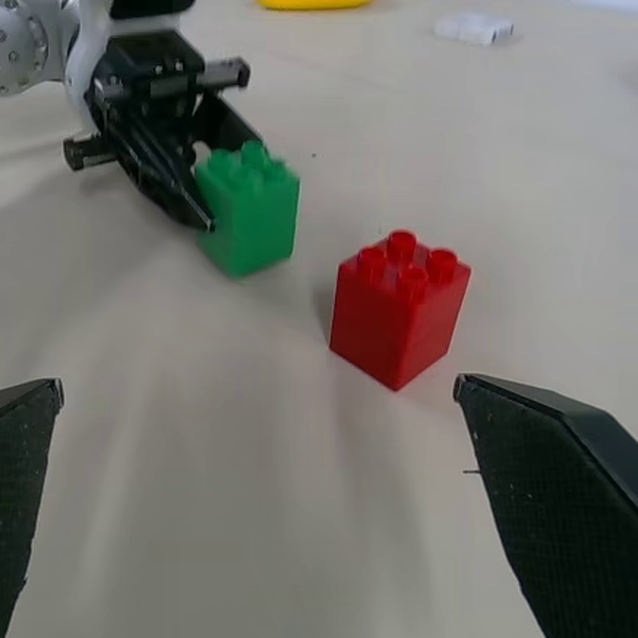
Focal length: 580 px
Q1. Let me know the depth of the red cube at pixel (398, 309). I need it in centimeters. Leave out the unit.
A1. 18.0

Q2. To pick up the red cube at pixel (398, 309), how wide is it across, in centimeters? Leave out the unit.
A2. 4.2

